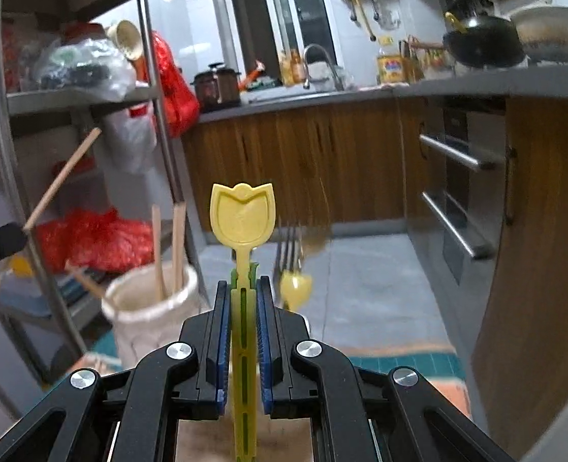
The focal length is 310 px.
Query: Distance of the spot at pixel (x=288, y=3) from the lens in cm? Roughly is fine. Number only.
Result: 182
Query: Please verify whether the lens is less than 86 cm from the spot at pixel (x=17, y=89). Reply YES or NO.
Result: YES
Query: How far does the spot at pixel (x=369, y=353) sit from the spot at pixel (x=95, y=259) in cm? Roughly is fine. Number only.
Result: 58
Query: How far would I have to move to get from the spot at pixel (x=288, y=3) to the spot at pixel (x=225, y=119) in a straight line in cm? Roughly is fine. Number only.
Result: 112
